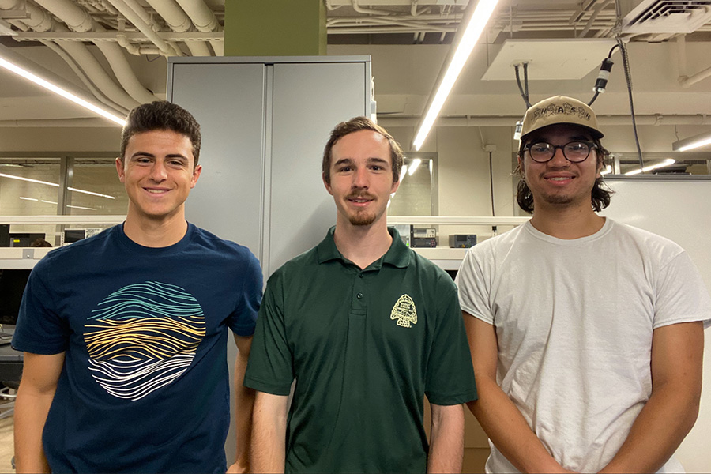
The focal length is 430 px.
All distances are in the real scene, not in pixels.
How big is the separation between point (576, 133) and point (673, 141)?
6.79 meters

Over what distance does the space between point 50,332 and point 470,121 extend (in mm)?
5529

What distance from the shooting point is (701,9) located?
7.36ft

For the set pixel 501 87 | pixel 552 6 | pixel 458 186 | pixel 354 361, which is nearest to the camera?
pixel 354 361

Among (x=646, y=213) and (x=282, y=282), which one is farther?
(x=646, y=213)

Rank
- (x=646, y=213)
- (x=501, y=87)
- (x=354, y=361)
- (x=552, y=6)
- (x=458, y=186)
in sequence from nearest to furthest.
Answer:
(x=354, y=361) → (x=646, y=213) → (x=552, y=6) → (x=501, y=87) → (x=458, y=186)

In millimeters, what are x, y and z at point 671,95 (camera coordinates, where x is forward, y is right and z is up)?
(4910, 3589, 1599)

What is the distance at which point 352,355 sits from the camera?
3.70ft

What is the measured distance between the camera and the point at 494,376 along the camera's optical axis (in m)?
1.24

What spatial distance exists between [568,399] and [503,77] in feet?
9.26

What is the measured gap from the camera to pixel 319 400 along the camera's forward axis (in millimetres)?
1113

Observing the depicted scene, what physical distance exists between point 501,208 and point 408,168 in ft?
4.99

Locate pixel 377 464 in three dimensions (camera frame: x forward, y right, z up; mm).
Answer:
(1086, 54, -572)

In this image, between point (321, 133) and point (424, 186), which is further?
point (424, 186)

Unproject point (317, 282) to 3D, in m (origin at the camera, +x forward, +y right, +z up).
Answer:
(1.21, -0.11, -0.13)

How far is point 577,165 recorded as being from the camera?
4.14 feet

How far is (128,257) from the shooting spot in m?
1.25

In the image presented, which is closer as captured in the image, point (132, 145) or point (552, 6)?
point (132, 145)

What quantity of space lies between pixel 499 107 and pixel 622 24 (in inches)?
120

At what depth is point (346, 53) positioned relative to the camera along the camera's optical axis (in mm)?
4988

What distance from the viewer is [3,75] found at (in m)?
5.04

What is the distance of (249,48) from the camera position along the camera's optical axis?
2467mm

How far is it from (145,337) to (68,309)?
228mm
